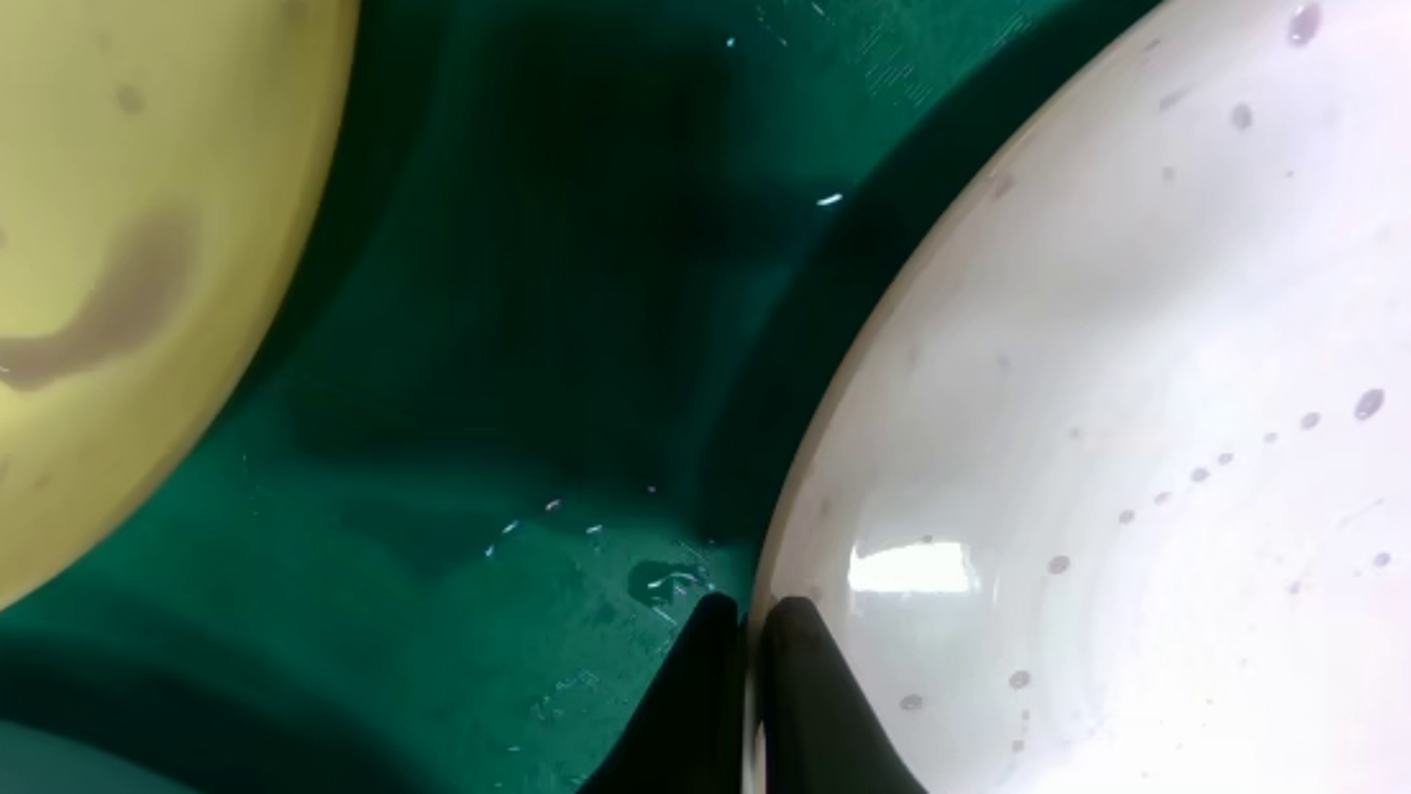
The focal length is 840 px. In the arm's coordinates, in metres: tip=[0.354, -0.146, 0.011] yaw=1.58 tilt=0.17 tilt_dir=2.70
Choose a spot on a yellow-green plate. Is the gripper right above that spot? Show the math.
Yellow-green plate: at (85, 216)
Spot straight below the gripper: (737, 568)
Error right in the image ≈ -0.068 m
Error up in the image ≈ 0.047 m
Image right, in the arm's axes = (cos(yaw), sin(yaw)) = (cos(1.58), sin(1.58)) = (-0.009, 1.000)
Image up, in the arm's axes = (-sin(yaw), cos(yaw)) = (-1.000, -0.009)
Move = error right * image right + error up * image up = -0.068 * (-0.009, 1.000) + 0.047 * (-1.000, -0.009) = (-0.046, -0.068) m
Target = tip + move = (0.354, -0.146) + (-0.046, -0.068) = (0.308, -0.214) m
Length of the move = sqrt((-0.046)^2 + (-0.068)^2) = 0.082 m
Lined up (within 0.02 m)? 0.082 >= 0.02, so no
